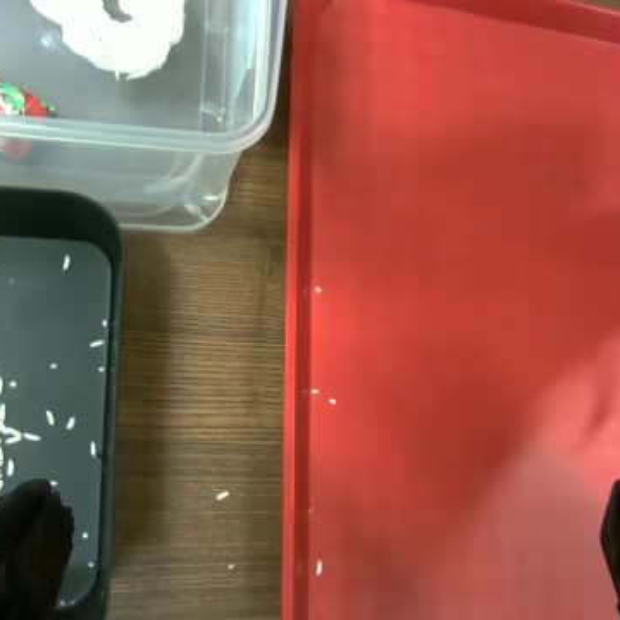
fingertips to the red tray at (505, 119) along approach axis (mm): 285
claw alignment to the red tray at (505, 119) (mm; positive means right and up): [103, 28]
